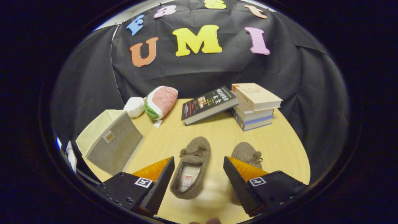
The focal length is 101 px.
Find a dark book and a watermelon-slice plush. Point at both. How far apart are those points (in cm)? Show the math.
Dark book: pixel (208, 104), depth ≈ 44.2 cm
Watermelon-slice plush: pixel (161, 102), depth ≈ 48.1 cm
Offset in the image plane ≈ 24.1 cm
Depth offset = 48.1 − 44.2 = 3.9 cm
Distance = √(offset in the image plane² + depth offset²) = √(24.1² + 3.9²) = 24.4 cm
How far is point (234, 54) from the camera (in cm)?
56.4
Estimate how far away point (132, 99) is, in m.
0.522
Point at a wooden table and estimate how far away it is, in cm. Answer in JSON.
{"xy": [279, 139], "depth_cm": 29.6}
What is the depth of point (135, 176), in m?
0.066
